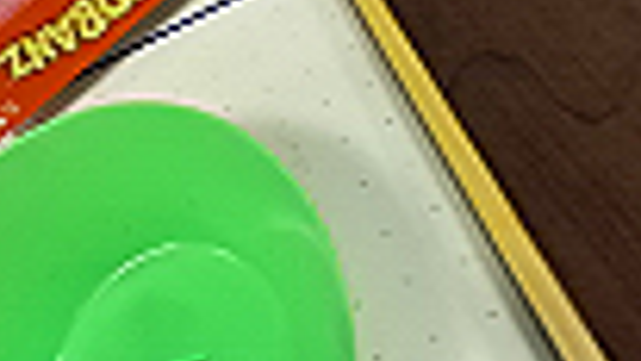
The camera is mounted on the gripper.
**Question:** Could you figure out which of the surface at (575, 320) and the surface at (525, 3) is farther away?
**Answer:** It would be the surface at (525, 3).

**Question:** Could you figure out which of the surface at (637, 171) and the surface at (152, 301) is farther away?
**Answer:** It would be the surface at (637, 171).

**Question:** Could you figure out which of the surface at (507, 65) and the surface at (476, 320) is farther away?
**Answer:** It would be the surface at (507, 65).

